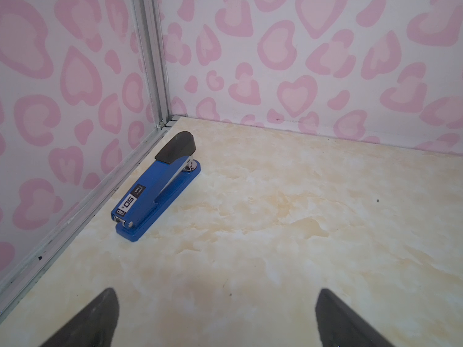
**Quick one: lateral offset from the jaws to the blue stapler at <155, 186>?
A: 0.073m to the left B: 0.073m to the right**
A

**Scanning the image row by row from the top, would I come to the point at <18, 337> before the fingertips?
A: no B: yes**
A

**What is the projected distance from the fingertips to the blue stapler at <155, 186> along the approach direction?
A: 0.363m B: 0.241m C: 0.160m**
C

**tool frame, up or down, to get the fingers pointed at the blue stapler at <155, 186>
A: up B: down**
B

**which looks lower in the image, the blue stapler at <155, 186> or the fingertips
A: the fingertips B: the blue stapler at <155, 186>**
A

